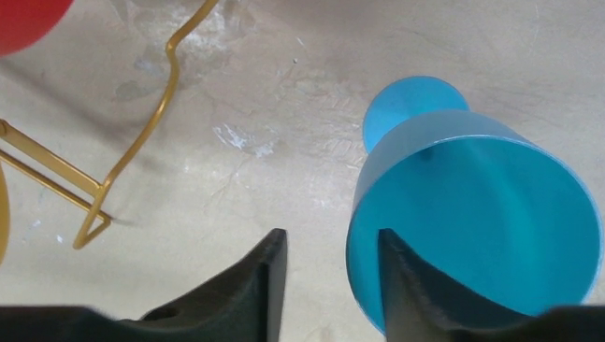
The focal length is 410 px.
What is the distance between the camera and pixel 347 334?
0.35 m

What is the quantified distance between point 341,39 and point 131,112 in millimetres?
159

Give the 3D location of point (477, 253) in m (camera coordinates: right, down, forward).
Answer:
(0.074, 0.035, 0.164)

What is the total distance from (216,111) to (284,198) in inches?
3.15

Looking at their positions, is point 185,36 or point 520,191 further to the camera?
point 185,36

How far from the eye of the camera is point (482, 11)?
0.811ft

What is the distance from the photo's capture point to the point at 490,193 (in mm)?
171

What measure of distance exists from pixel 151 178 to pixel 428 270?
26.8 centimetres

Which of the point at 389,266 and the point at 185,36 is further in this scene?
the point at 185,36

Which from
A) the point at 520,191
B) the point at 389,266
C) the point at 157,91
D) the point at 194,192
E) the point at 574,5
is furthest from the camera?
the point at 194,192

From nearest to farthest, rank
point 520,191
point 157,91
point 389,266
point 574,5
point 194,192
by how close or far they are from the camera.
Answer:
1. point 389,266
2. point 520,191
3. point 574,5
4. point 157,91
5. point 194,192

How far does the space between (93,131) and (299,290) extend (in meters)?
0.20

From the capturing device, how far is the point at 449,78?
0.26 meters

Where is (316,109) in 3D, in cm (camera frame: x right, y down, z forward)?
(1.0, -4.2, 28.4)

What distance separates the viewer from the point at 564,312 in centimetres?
3.2

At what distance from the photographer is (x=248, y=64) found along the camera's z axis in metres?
0.28

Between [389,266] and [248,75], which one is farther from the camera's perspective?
[248,75]

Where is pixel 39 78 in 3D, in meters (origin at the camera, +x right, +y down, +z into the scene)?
(-0.186, -0.066, 0.307)

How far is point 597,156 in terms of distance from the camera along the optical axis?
0.867 ft

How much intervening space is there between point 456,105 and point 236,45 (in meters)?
0.15

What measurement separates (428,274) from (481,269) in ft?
0.26

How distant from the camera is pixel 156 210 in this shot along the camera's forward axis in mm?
331

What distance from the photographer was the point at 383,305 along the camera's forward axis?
11.8 cm
